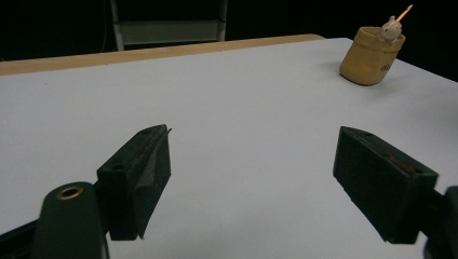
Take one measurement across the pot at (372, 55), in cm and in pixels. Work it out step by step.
Real span ≈ 7.1 cm
Edges: (357, 31), (398, 52)
Span in pixels = sqrt((398 - 357)^2 + (52 - 31)^2) = 46 px
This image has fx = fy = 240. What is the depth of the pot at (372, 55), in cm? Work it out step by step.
Depth = focal length * real span / span in pixels = 240 * 7.1 / 46 = 37.0 cm
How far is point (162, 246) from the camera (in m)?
0.160
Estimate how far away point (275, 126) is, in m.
0.284
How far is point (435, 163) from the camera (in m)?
0.264
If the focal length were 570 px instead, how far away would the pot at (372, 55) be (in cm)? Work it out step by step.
Depth = focal length * real span / span in pixels = 570 * 7.1 / 46 = 88.0 cm
